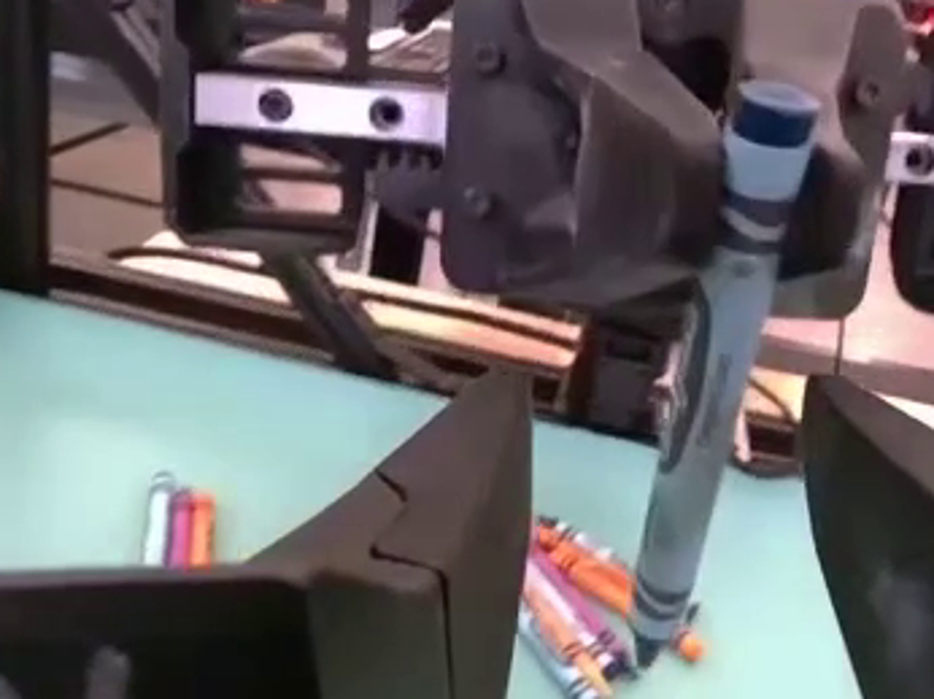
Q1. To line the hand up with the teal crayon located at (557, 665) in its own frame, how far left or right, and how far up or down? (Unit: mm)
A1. left: 27 and down: 217

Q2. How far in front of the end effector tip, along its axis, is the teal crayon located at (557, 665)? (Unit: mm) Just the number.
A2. 173

